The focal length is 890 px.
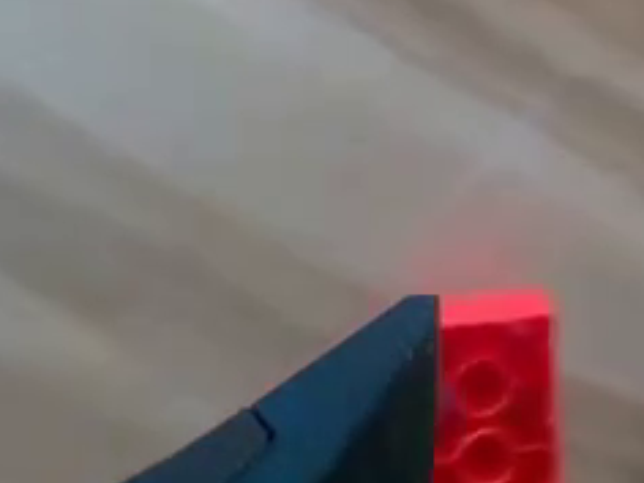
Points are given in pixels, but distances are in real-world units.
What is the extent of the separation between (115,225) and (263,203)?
32 millimetres

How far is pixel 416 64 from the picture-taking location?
0.201 m

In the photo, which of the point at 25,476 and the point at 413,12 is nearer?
the point at 413,12

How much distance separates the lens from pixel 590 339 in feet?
0.687

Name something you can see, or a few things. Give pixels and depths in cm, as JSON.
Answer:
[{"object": "red block", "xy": [492, 399], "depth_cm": 18.8}]

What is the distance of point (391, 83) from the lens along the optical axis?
0.202 meters

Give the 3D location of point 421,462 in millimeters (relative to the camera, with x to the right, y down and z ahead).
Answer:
(11, 23, 96)

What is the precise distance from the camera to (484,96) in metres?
0.201

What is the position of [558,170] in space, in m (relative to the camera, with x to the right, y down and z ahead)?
(0.055, -0.016, 0.203)

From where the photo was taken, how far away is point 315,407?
7.8 centimetres

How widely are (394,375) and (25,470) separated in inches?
6.27

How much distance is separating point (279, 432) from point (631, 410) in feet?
0.529

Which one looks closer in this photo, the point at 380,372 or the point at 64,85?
the point at 380,372

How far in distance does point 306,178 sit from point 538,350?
65 millimetres

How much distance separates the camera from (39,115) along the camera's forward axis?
8.18 inches

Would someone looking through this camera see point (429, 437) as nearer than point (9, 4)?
Yes

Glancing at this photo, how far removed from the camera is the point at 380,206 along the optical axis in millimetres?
207

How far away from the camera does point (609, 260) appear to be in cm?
20.6
